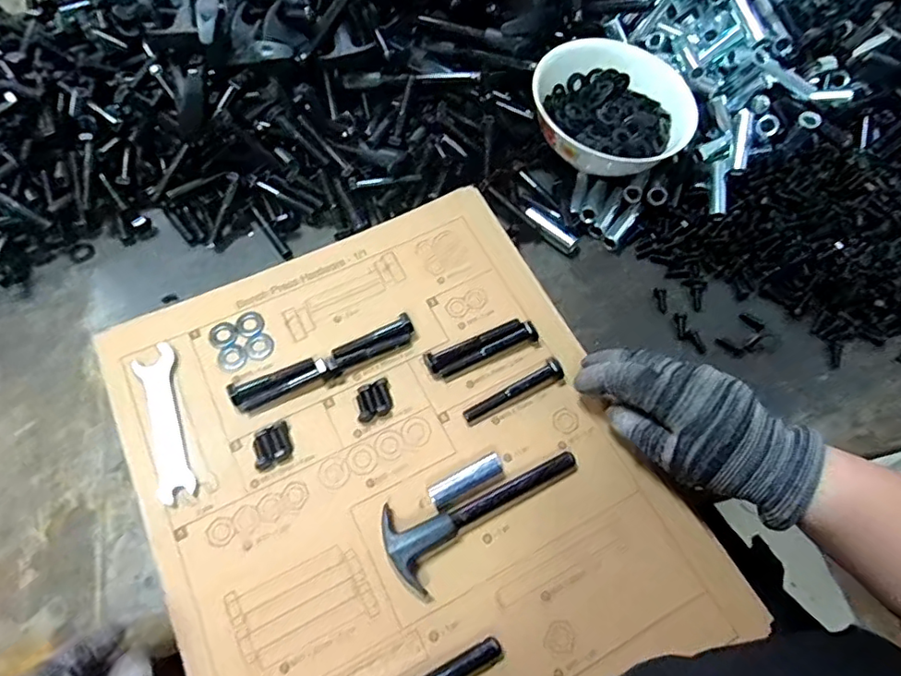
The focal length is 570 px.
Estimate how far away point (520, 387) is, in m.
0.39
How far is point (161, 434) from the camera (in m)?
0.38
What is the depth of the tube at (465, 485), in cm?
36.7
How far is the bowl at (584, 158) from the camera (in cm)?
48.8
